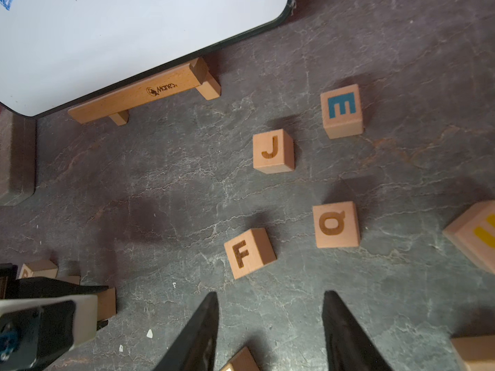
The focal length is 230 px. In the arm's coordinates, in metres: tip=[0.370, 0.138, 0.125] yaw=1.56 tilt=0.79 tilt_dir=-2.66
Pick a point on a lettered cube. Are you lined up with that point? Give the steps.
Lettered cube: at (335, 217)
Spot straight below the gripper: (326, 269)
Gap right in the picture ≈ 0.014 m
Gap up in the picture ≈ 0.038 m
Picture right, in the arm's axes = (cos(yaw), sin(yaw)) = (cos(1.56), sin(1.56)) = (0.011, 1.000)
Picture up, in the arm's axes = (-sin(yaw), cos(yaw)) = (-1.000, 0.011)
Move = gap right × picture right + gap up × picture up = 0.014 × (0.011, 1.000) + 0.038 × (-1.000, 0.011) = (-0.038, 0.014) m
Goal = tip + move = (0.370, 0.138) + (-0.038, 0.014) = (0.332, 0.152) m
Distance to move = √((-0.038)² + 0.014²) = 0.040 m
Lined up (within 0.02 m)? 0.040 ≥ 0.02, so no
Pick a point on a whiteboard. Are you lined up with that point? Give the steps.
Whiteboard: at (45, 38)
Spot straight below the gripper: (326, 269)
Gap right in the picture ≈ -0.243 m
Gap up in the picture ≈ 0.200 m
Picture right, in the arm's axes = (cos(yaw), sin(yaw)) = (cos(1.56), sin(1.56)) = (0.011, 1.000)
Picture up, in the arm's axes = (-sin(yaw), cos(yaw)) = (-1.000, 0.011)
Move = gap right × picture right + gap up × picture up = -0.243 × (0.011, 1.000) + 0.200 × (-1.000, 0.011) = (-0.203, -0.241) m
Goal = tip + move = (0.370, 0.138) + (-0.203, -0.241) = (0.167, -0.103) m
Distance to move = √((-0.203)² + (-0.241)²) = 0.315 m
Lined up (within 0.02 m)? 0.315 ≥ 0.02, so no
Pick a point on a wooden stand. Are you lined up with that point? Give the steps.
Wooden stand: at (190, 75)
Spot straight below the gripper: (326, 269)
Gap right in the picture ≈ -0.105 m
Gap up in the picture ≈ 0.159 m
Picture right, in the arm's axes = (cos(yaw), sin(yaw)) = (cos(1.56), sin(1.56)) = (0.011, 1.000)
Picture up, in the arm's axes = (-sin(yaw), cos(yaw)) = (-1.000, 0.011)
Move = gap right × picture right + gap up × picture up = -0.105 × (0.011, 1.000) + 0.159 × (-1.000, 0.011) = (-0.160, -0.103) m
Goal = tip + move = (0.370, 0.138) + (-0.160, -0.103) = (0.210, 0.035) m
Distance to move = √((-0.160)² + (-0.103)²) = 0.190 m
Lined up (within 0.02 m)? 0.190 ≥ 0.02, so no
